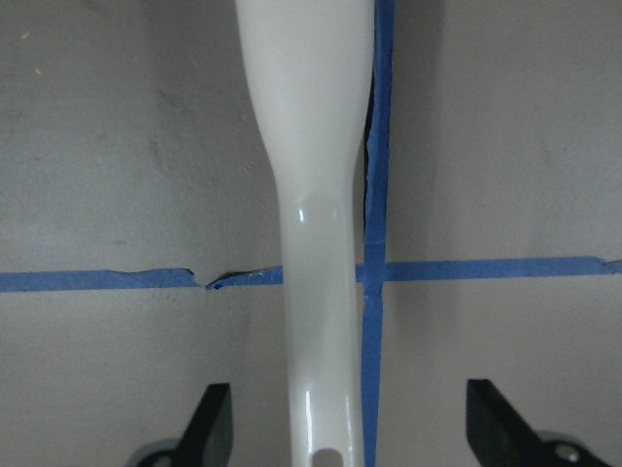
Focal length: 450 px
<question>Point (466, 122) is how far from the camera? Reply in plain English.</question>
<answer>Point (466, 122) appears at a camera distance of 186 millimeters.</answer>
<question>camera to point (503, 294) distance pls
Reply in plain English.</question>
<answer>Judging by eye, point (503, 294) is 218 millimeters from the camera.</answer>
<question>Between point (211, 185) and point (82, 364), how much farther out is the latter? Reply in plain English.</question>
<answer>Relative to point (211, 185), point (82, 364) is further back by 34 millimeters.</answer>
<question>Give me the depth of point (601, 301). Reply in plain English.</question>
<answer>The depth at point (601, 301) is 220 millimeters.</answer>
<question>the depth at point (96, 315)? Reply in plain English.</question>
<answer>Looking through the camera, point (96, 315) is about 218 millimeters away.</answer>
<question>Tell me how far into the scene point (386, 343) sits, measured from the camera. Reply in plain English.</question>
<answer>Judging by eye, point (386, 343) is 227 millimeters from the camera.</answer>
